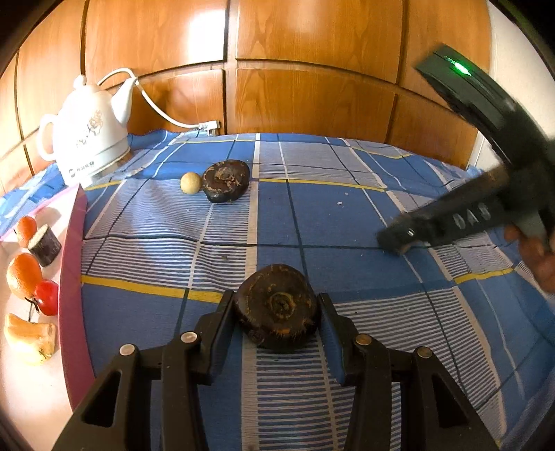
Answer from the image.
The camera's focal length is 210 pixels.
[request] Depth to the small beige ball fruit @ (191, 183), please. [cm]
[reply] 19.3 centimeters.
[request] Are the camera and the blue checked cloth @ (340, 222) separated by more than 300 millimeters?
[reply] no
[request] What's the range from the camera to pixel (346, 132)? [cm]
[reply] I'd estimate 42.4 centimeters.
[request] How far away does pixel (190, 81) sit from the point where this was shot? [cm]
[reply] It's about 31.8 centimeters away.
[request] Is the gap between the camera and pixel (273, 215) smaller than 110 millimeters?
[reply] no
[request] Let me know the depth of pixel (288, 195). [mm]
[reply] Depth: 218 millimeters.
